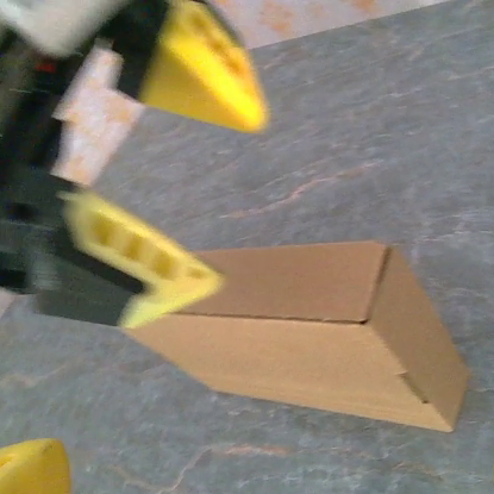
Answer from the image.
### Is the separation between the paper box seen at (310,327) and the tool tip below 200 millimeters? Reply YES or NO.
YES.

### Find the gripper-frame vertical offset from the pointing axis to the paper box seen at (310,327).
Down by 38 millimeters.

